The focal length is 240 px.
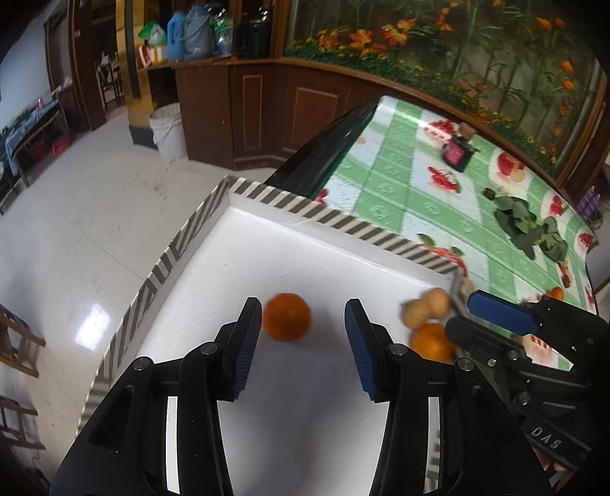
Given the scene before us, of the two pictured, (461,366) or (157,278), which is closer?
(461,366)

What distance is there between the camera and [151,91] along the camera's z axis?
1.167m

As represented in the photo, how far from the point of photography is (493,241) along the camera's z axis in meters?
0.262

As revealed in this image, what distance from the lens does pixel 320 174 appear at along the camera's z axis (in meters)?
0.273

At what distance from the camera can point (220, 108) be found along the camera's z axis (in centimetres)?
110.1

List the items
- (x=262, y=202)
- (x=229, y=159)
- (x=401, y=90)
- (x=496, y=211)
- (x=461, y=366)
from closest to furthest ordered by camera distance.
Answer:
1. (x=461, y=366)
2. (x=262, y=202)
3. (x=496, y=211)
4. (x=401, y=90)
5. (x=229, y=159)

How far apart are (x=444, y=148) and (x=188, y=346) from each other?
0.552m

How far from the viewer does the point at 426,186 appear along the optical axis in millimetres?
308

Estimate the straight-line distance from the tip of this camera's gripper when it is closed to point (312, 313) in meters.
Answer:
0.042

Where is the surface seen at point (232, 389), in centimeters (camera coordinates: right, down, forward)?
(-2.3, 4.6, 6.6)

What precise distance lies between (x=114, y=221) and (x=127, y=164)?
0.669 m

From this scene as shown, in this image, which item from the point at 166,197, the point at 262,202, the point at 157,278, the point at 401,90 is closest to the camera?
the point at 157,278

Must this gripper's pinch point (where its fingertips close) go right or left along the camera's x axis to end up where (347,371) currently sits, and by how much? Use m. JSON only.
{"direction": "right", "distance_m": 0.032}

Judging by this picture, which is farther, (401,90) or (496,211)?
(401,90)

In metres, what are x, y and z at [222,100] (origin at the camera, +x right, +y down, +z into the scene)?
(-0.438, -0.821, 1.056)

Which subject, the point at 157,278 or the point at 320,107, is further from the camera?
the point at 320,107

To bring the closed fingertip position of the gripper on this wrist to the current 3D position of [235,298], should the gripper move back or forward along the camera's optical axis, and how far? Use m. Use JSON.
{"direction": "forward", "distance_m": 0.034}

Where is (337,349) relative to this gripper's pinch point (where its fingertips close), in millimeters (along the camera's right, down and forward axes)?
(26, 37, 26)

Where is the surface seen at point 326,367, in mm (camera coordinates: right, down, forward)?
(17, 82, 148)

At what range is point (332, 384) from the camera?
142mm

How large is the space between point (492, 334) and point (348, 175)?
0.247 metres

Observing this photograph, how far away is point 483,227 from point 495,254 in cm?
5.0

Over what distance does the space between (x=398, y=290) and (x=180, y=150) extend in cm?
177.9

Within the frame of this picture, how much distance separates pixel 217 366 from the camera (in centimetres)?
7.2

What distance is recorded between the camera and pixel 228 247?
18.6 cm

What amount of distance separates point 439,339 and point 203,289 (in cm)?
17.8

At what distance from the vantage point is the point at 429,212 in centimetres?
27.3
